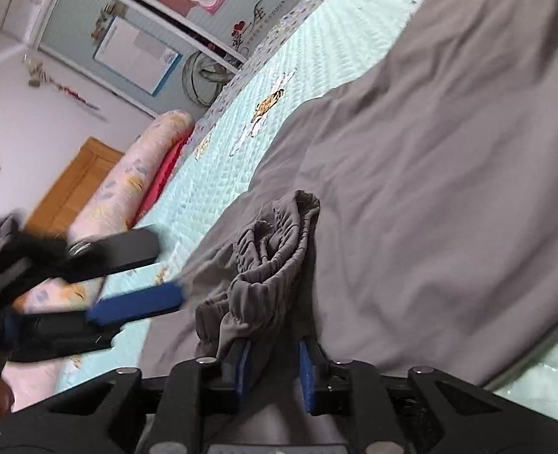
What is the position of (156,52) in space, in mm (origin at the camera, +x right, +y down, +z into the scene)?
(-907, -1328, 2435)

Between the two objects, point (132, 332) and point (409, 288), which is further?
point (132, 332)

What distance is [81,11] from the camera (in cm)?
215.9

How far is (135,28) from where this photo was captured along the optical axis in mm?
2297

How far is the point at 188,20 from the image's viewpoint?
7.435 ft

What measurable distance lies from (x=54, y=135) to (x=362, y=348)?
8.262ft

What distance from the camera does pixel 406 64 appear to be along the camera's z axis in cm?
21.0

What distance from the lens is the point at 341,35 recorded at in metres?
0.458

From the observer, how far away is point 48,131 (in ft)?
6.627

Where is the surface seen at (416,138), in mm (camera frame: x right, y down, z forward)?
(67, -45, 169)

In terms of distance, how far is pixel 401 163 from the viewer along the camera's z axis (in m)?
0.172

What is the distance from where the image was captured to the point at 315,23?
716 millimetres

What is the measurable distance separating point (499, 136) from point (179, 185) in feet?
3.120

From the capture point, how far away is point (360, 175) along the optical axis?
0.201 metres

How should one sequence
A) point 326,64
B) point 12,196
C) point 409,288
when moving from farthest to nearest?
point 12,196, point 326,64, point 409,288

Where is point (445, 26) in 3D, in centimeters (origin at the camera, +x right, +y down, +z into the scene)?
(10.0, -12.5, 18.4)

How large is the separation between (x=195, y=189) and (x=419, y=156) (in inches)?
24.67

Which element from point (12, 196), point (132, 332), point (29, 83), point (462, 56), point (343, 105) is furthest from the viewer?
point (29, 83)

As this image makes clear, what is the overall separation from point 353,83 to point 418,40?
0.078m

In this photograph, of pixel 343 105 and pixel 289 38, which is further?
pixel 289 38

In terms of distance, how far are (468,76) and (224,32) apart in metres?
2.596

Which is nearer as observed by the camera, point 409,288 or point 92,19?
point 409,288

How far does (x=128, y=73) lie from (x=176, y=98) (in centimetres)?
44.5
